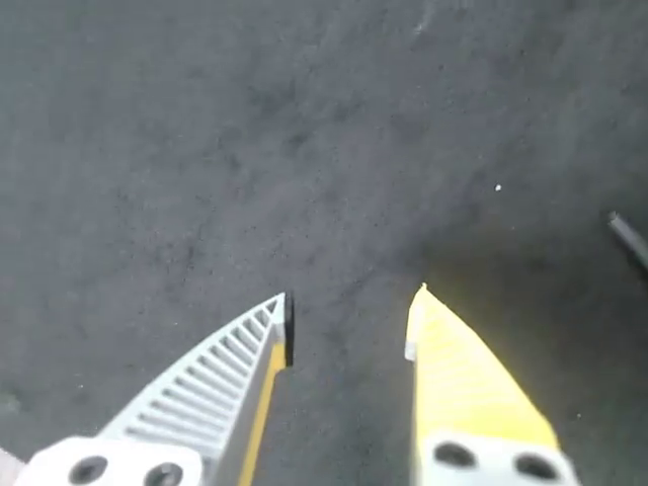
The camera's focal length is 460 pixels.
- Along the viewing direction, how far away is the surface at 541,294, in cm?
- About 16.0 centimetres.
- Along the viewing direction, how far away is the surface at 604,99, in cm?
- About 14.8 centimetres.
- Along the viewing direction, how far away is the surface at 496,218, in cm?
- About 16.1 centimetres.
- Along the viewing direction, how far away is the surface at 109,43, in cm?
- About 19.0 centimetres.
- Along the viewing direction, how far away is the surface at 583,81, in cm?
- About 14.9 centimetres.
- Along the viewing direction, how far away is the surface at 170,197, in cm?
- About 19.2 centimetres.
